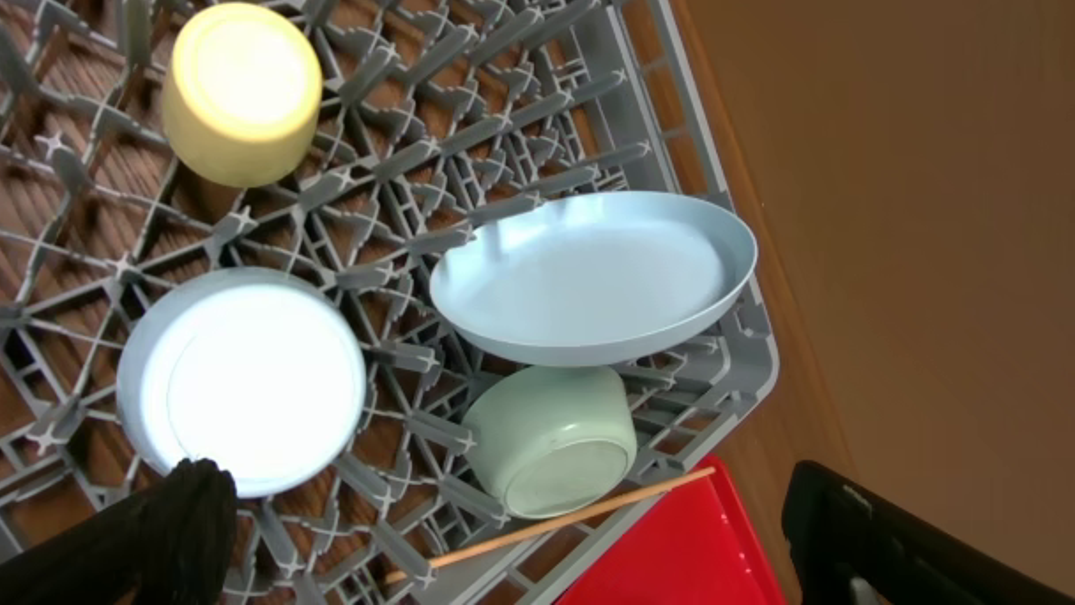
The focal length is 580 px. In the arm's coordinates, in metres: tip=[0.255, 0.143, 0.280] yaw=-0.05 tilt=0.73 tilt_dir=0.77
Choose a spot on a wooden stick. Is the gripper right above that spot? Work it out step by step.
Wooden stick: at (637, 496)
Going straight down, the gripper lands at: (282, 378)
Offset right in the picture ~ 0.223 m
Offset up in the picture ~ -0.088 m
Picture right, in the arm's axes = (cos(yaw), sin(yaw)) = (cos(-0.05), sin(-0.05)) = (0.999, -0.050)
Picture up, in the arm's axes = (-sin(yaw), cos(yaw)) = (0.050, 0.999)
Move = offset right * picture right + offset up * picture up = 0.223 * (0.999, -0.050) + (-0.088) * (0.050, 0.999) = (0.218, -0.099) m
New position = tip + move = (0.255, 0.143) + (0.218, -0.099) = (0.473, 0.044) m
Distance to move = sqrt(0.218**2 + (-0.099)**2) = 0.239 m
Lined up (within 0.02 m)? 0.239 >= 0.02, so no
